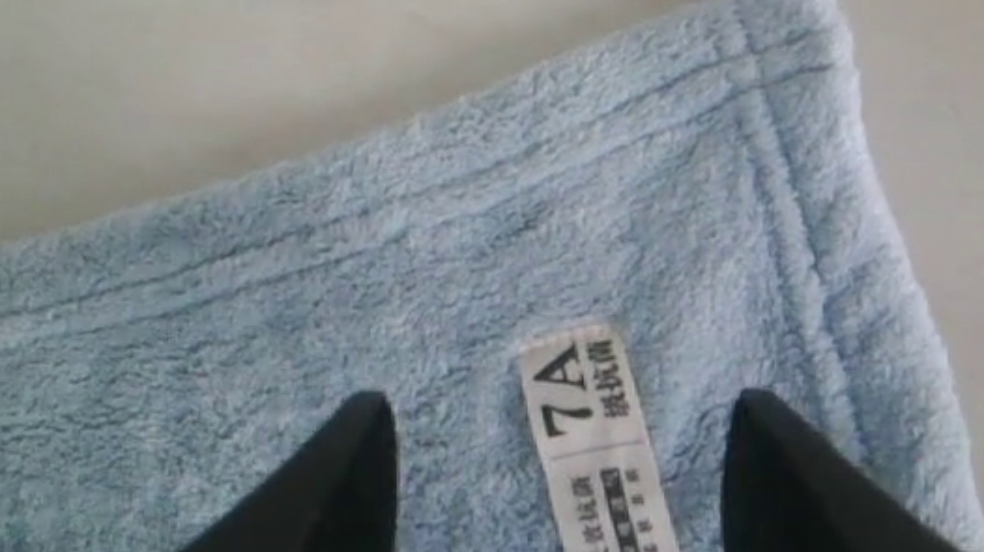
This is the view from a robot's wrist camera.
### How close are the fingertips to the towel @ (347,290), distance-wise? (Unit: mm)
71 mm.

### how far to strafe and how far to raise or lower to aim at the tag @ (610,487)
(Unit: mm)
8 mm to the right and 27 mm down.

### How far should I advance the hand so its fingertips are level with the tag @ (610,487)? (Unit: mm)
30 mm.

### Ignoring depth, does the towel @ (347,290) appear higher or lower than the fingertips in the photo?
Higher.

